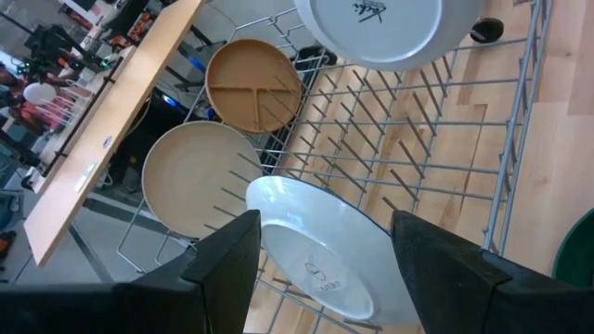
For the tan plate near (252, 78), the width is 0.179 metres.
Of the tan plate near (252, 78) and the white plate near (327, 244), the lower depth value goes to the white plate.
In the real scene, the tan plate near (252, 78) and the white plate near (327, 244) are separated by 0.421 metres, point to point.
